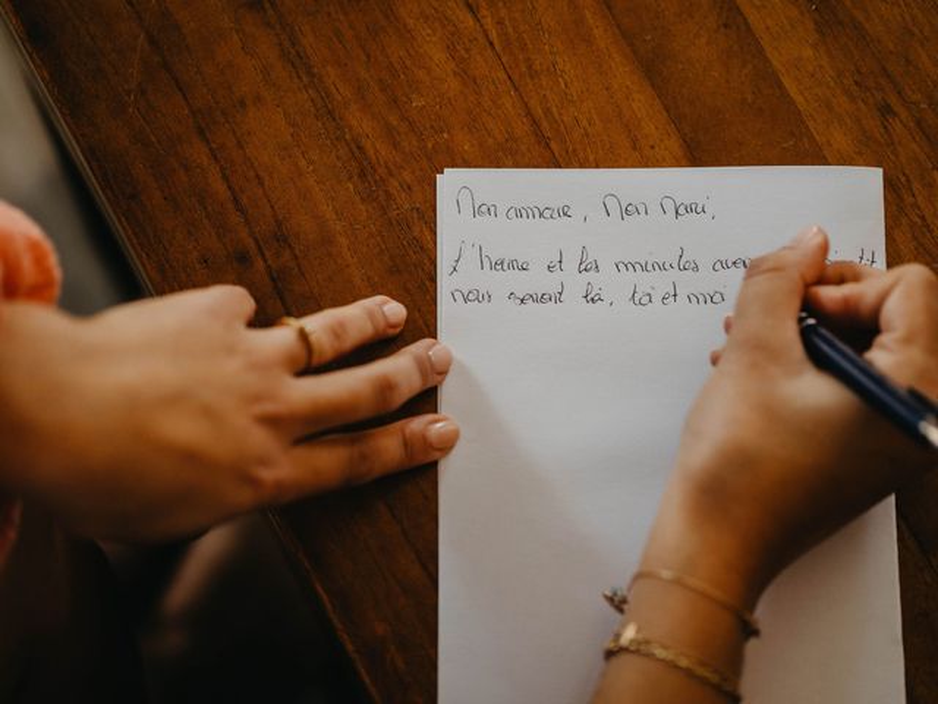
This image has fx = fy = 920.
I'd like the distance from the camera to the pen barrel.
around 0.38 metres

